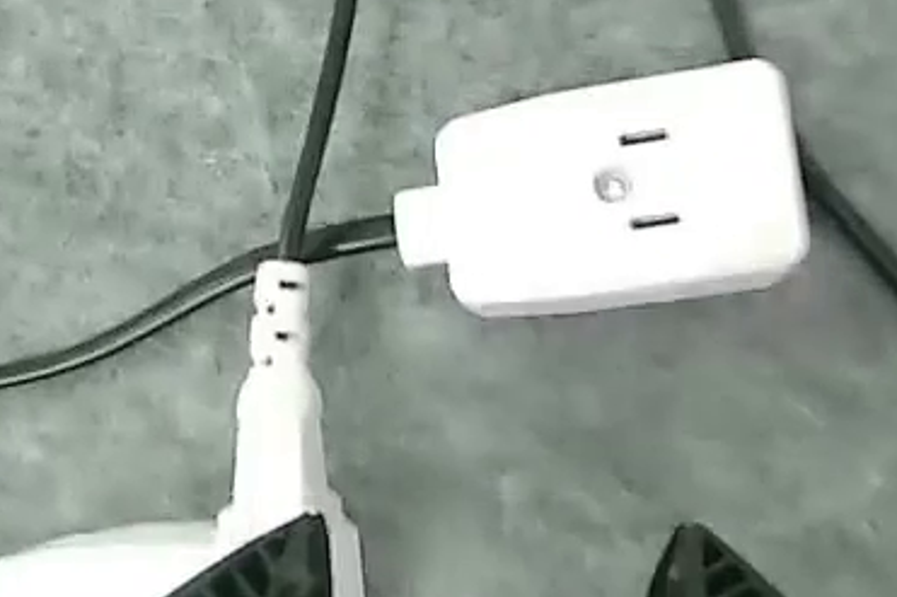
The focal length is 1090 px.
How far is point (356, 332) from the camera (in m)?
0.177
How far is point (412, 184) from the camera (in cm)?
17.9
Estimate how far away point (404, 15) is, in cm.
18.3
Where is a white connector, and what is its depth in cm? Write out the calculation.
Pixel: (649, 187)
Opposite edges: (398, 226), (795, 168)
Size in pixels = sqrt((795 - 398)^2 + (226 - 168)^2) = 401 px
Real size: about 5.7 cm
Depth = focal length * real size / size in pixels = 1090 * 5.7 / 401 = 15.5 cm
